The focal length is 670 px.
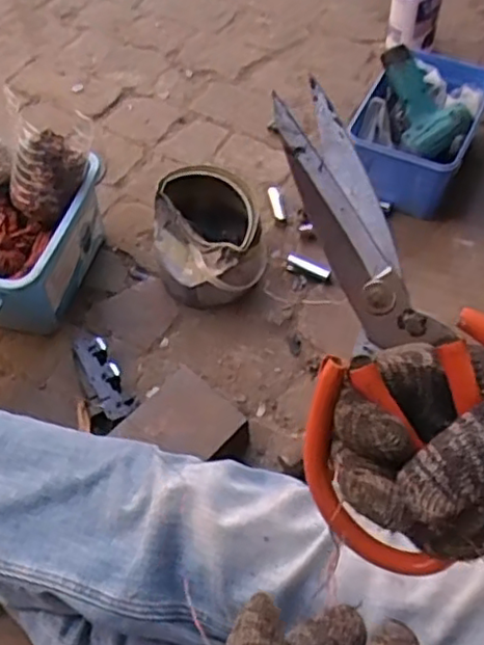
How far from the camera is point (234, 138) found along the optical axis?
45.36 inches

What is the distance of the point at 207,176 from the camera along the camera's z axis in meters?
0.946

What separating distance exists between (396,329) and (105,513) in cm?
42.5

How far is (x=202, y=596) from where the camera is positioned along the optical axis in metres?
0.541

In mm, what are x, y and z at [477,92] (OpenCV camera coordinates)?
(383, -374, 1074)

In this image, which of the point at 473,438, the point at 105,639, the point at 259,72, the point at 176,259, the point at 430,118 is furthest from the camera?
the point at 259,72

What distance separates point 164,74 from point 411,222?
0.529m

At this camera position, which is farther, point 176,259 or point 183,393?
point 176,259

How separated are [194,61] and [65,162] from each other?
474mm

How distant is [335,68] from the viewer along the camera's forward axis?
3.976 feet

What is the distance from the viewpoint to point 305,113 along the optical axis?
3.805ft

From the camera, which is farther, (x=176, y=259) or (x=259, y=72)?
(x=259, y=72)

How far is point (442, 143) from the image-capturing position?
1.062m

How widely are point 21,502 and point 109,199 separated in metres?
0.582

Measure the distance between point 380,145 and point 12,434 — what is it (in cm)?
65.6

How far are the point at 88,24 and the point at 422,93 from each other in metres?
0.653

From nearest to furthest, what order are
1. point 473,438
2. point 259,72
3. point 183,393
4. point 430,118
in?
point 473,438 < point 183,393 < point 430,118 < point 259,72

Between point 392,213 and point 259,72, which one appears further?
point 259,72

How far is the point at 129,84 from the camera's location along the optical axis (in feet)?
3.952

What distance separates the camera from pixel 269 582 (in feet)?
1.743

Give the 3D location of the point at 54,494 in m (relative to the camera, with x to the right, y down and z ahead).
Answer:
(-0.172, 0.158, 0.630)

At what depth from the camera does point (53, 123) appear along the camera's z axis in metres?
1.189

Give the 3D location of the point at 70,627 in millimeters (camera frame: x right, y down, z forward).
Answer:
(-153, 272, 617)
